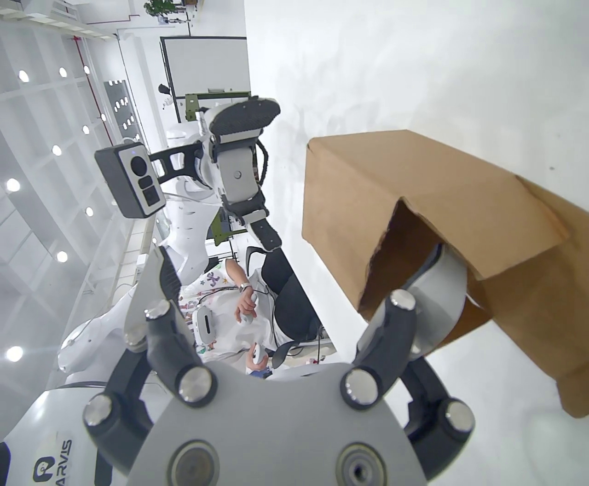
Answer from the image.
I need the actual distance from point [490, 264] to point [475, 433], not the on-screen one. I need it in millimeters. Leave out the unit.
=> 192
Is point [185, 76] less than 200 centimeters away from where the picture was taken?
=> Yes.
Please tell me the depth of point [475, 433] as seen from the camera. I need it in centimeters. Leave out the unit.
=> 15.0
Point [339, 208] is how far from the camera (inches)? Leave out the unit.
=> 4.8
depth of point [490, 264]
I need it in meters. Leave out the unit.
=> 0.066
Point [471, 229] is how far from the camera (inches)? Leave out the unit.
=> 3.0
